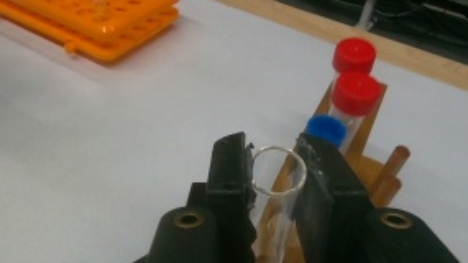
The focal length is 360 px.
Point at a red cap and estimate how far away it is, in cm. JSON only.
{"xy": [355, 92], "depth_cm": 15.9}
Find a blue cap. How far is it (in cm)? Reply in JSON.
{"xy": [324, 125], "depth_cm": 15.0}
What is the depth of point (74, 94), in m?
0.342
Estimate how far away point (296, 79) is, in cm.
38.3
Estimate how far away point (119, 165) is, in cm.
28.8
